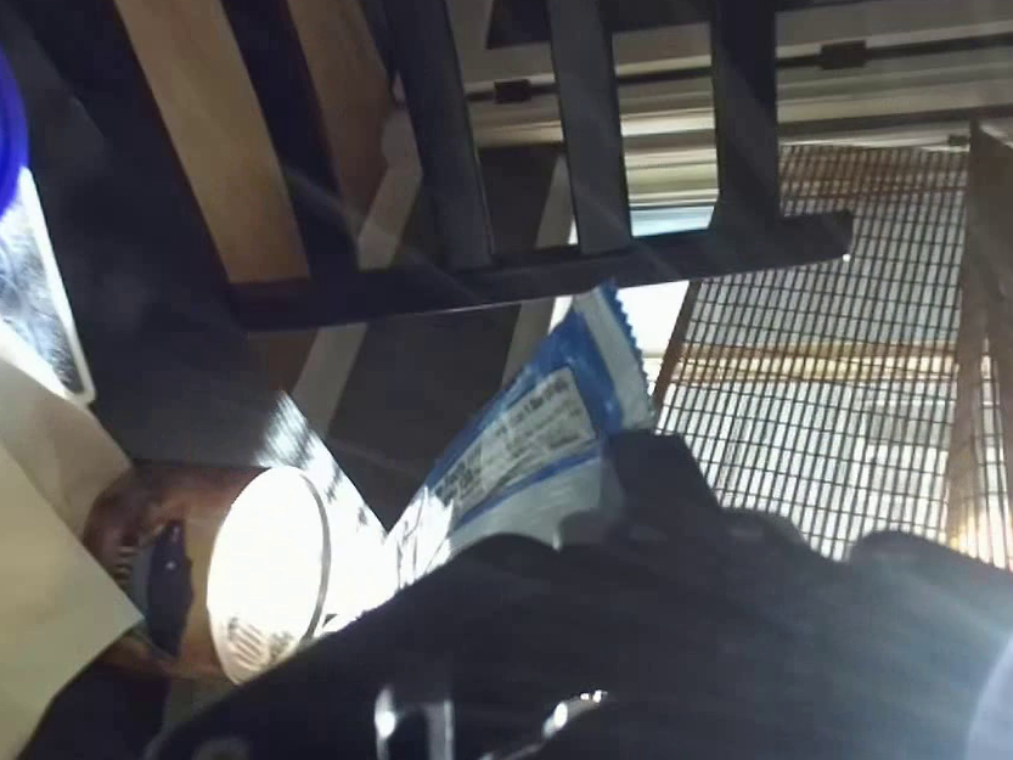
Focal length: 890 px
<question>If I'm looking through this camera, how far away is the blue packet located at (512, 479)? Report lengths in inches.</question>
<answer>~7.0 in.</answer>
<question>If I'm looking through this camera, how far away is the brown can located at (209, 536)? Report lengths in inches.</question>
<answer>~12.3 in.</answer>
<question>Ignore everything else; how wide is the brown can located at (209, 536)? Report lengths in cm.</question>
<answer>~9.0 cm.</answer>
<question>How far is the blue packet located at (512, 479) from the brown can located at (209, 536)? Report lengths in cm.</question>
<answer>~17.2 cm.</answer>
